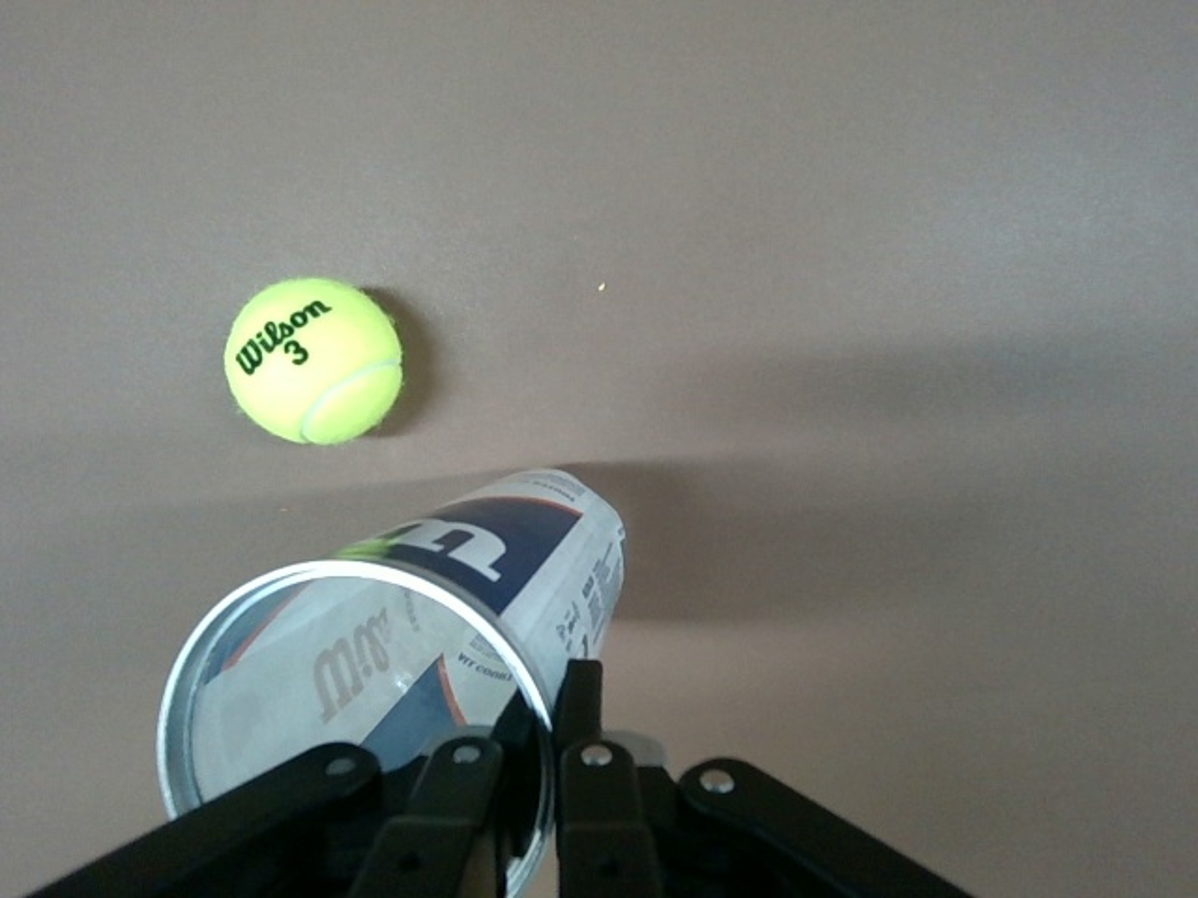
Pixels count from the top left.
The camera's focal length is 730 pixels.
<question>How far is the can from where the picture was taken (millimeters)? A rough figure will do. Answer in JSON.</question>
<answer>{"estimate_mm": 206}</answer>
<question>Does the ball stretch wider than 50 millimetres? Answer in JSON.</question>
<answer>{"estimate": true}</answer>
